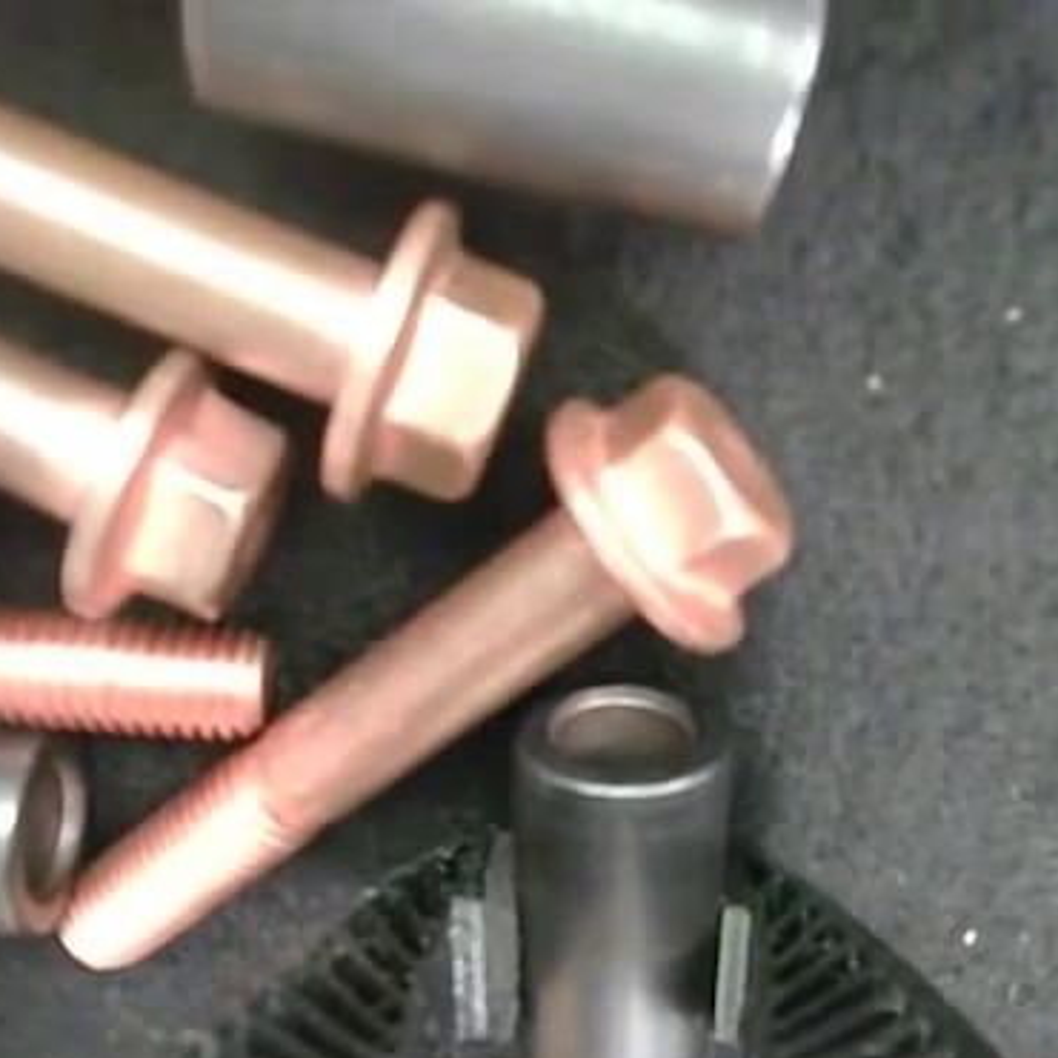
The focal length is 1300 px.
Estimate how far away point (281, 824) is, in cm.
11.8
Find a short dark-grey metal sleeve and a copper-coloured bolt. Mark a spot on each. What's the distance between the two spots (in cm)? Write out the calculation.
Short dark-grey metal sleeve: pixel (619, 770), depth ≈ 10.6 cm
Copper-coloured bolt: pixel (676, 521), depth ≈ 9.6 cm
Gap in the image plane ≈ 2.0 cm
Depth gap = 10.6 − 9.6 = 1.0 cm
Total distance = √(gap in the image plane² + depth gap²) = √(2.0² + 1.0²) = 2.2 cm
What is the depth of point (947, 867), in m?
0.12
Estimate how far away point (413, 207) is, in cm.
10.1
